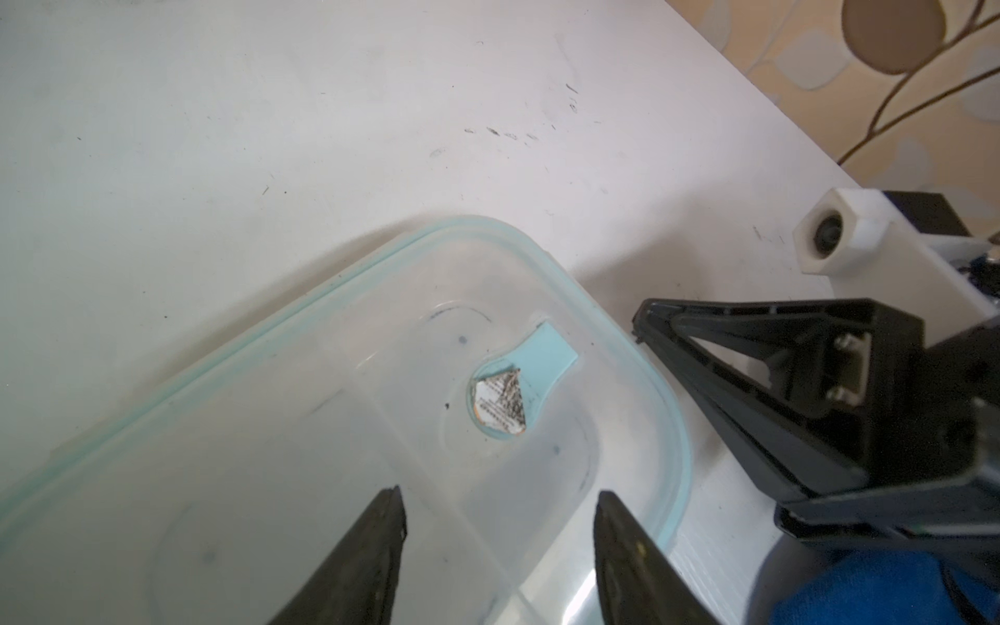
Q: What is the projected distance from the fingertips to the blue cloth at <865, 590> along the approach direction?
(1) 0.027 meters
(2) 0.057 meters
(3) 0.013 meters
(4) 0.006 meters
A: 1
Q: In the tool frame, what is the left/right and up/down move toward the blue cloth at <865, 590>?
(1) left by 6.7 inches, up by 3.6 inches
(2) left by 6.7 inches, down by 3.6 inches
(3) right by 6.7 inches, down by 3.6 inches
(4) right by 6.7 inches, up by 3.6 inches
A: 3
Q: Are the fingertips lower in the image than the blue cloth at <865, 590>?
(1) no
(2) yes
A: 1
